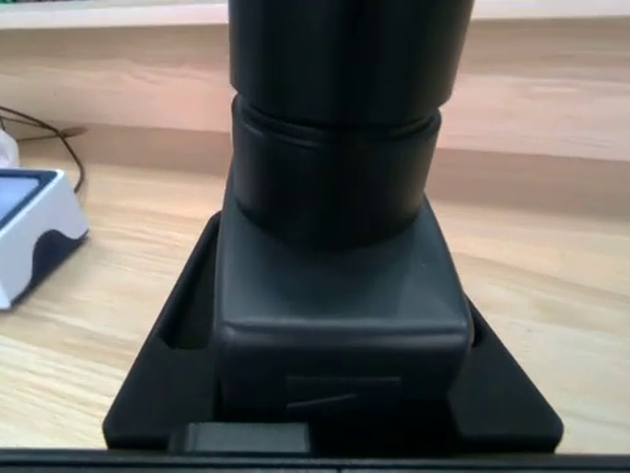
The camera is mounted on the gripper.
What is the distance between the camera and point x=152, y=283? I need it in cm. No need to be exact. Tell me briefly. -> 33 cm or so.
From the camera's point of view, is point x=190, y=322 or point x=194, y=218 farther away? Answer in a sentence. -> The farther one is point x=194, y=218.
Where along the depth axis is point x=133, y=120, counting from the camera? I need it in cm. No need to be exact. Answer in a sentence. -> Point x=133, y=120 sits about 63 cm away.
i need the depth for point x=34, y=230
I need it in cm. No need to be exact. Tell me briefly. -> Somewhere near 32 cm.
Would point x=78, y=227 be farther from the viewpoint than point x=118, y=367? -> yes
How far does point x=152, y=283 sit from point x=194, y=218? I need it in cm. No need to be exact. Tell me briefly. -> ~9 cm
